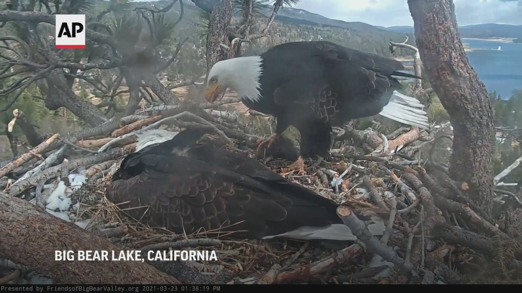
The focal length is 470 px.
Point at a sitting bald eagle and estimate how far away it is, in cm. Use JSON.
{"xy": [218, 194], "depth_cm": 118.9}
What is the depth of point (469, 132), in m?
1.267
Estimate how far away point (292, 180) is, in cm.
124.8
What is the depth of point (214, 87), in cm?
125.6
